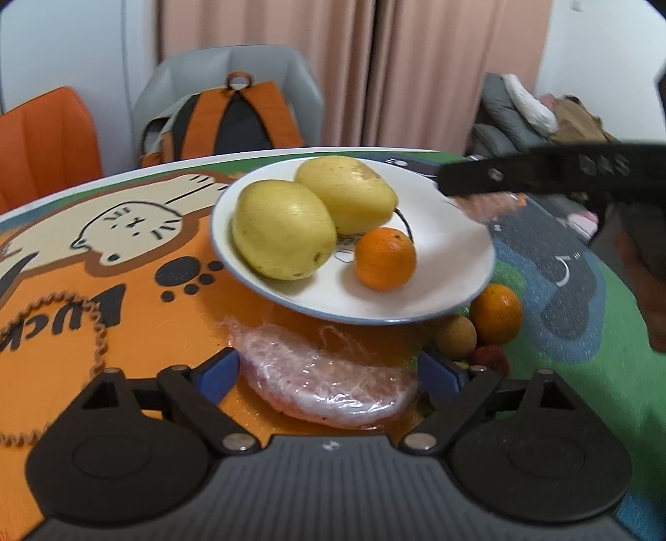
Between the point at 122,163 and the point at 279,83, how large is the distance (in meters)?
0.564

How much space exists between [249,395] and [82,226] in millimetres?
267

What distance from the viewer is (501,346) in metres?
0.186

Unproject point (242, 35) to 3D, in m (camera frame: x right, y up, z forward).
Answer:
(-0.378, 1.056, 1.005)

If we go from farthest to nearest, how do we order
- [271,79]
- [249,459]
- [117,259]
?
[271,79] > [117,259] > [249,459]

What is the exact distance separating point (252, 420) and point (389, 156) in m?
0.394

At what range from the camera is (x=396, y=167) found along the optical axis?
0.285 m

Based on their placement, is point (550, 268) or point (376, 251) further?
point (550, 268)

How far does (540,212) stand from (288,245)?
1.242ft

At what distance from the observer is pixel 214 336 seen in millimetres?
175

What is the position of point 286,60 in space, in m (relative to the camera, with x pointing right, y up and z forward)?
(-0.107, 0.535, 0.622)

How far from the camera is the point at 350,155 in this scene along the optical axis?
40.7 centimetres

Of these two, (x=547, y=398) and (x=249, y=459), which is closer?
(x=249, y=459)

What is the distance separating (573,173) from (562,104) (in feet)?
7.579

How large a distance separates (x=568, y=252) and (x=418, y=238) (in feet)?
0.698

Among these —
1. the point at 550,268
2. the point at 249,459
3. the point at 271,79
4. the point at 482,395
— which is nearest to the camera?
the point at 249,459

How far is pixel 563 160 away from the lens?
0.086m

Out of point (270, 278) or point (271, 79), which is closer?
point (270, 278)

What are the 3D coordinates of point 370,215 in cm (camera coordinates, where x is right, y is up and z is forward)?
(2.8, 4.3, 21.3)

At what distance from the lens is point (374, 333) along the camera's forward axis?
18.7 centimetres

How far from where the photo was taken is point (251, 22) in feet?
3.173

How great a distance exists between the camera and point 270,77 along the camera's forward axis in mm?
631

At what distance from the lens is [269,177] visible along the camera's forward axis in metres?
0.255
